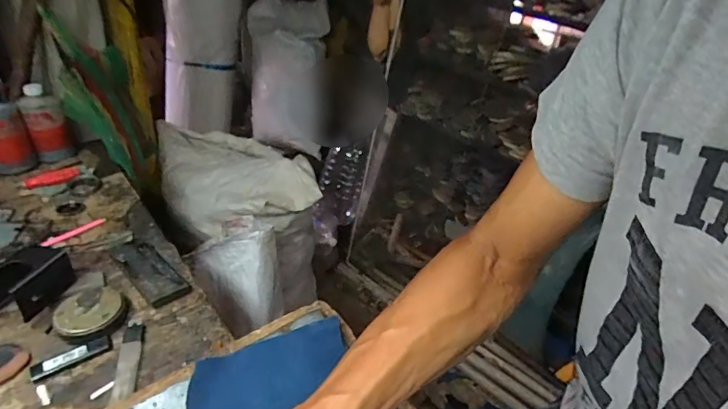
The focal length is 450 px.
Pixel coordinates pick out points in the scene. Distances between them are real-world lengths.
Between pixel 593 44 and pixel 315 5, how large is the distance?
2.016 meters

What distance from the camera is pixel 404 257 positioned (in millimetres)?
1847

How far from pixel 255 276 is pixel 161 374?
41.3 centimetres

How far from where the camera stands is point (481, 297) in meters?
0.368

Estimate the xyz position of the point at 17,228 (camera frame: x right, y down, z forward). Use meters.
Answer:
(-0.580, 0.040, 0.744)

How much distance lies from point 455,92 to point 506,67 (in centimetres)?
26.5

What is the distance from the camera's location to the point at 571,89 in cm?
29.6

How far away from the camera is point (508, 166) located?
1597mm

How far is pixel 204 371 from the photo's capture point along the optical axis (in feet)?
1.506

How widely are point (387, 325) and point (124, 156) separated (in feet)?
2.633

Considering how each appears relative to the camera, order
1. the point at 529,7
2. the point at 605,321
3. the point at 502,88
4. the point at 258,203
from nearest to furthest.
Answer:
the point at 605,321
the point at 258,203
the point at 529,7
the point at 502,88

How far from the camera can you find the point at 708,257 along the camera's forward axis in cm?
21.9

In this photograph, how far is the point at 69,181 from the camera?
844 mm

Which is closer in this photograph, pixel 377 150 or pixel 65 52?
pixel 65 52

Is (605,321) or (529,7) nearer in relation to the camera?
(605,321)

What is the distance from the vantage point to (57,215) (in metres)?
0.784

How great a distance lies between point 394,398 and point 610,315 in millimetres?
170

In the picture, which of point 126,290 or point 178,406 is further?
point 126,290

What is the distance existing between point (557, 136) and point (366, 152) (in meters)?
1.501

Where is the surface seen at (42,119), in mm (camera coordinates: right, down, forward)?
(-632, -167, 874)

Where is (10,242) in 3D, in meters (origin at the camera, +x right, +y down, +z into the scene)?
(-0.566, 0.062, 0.710)

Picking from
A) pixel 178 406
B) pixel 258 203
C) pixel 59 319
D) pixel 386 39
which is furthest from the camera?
pixel 386 39

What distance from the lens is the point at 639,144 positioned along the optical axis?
25.0 cm
